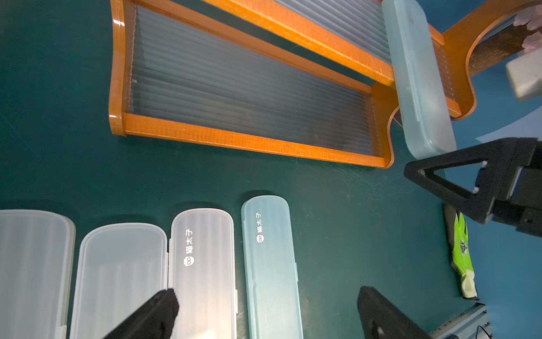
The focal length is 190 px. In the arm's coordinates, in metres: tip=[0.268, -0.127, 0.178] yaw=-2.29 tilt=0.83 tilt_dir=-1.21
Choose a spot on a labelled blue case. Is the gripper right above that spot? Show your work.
Labelled blue case: pixel (268, 241)
Going straight down, the gripper lands at: (209, 258)
Error right in the image ≈ 0.078 m
Error up in the image ≈ 0.015 m
Image right, in the arm's axes = (cos(yaw), sin(yaw)) = (cos(-2.29), sin(-2.29)) = (-0.659, -0.752)
Image up, in the arm's axes = (-sin(yaw), cos(yaw)) = (0.752, -0.659)
Move = error right · image right + error up · image up = 0.078 · (-0.659, -0.752) + 0.015 · (0.752, -0.659) = (-0.040, -0.069) m
Goal = tip + move = (0.268, -0.127) + (-0.040, -0.069) = (0.228, -0.196) m
Distance to move = √((-0.040)² + (-0.069)²) = 0.080 m
Lined up (within 0.02 m)? 0.080 ≥ 0.02, so no
